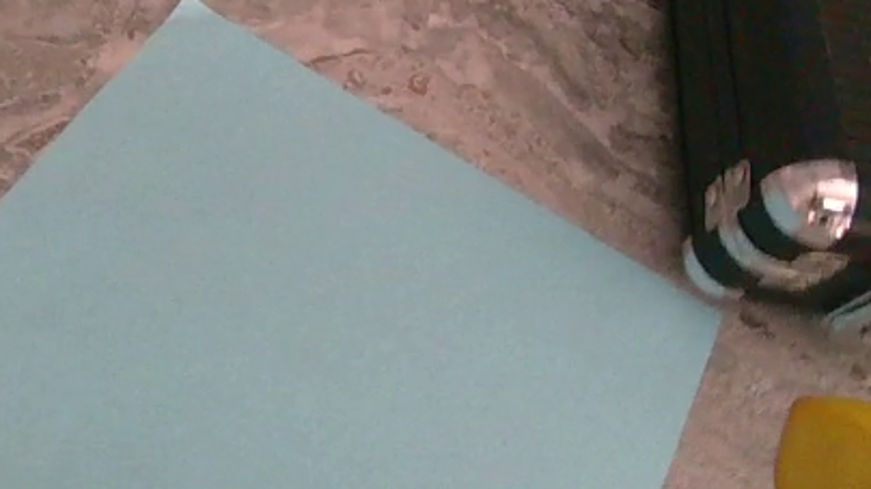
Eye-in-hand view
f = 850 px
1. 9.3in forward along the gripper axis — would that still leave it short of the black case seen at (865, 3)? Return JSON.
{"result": false}
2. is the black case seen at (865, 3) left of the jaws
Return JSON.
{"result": false}
